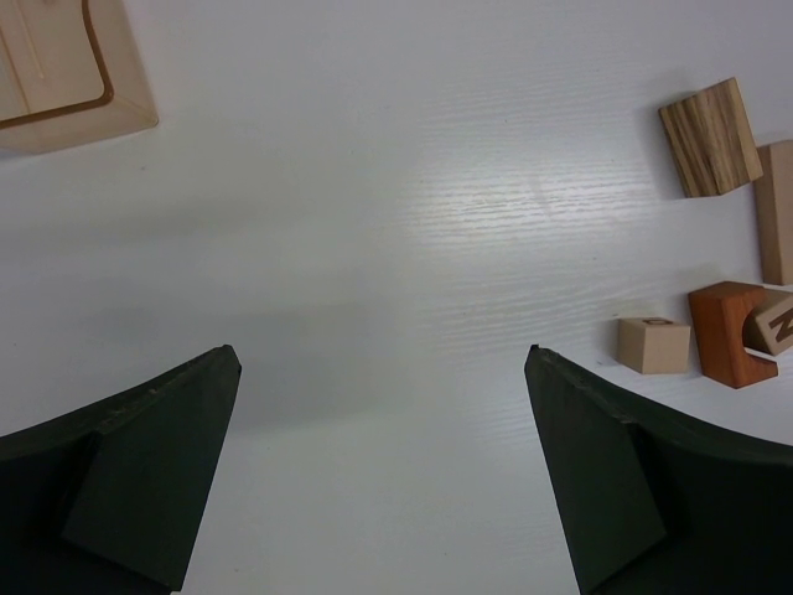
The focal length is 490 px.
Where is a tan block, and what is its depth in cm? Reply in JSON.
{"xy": [770, 322], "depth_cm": 29.3}
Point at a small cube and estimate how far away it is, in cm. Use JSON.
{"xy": [653, 343], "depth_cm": 28.7}
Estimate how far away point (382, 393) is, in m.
0.305
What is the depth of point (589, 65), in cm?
28.9
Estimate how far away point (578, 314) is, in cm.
31.1
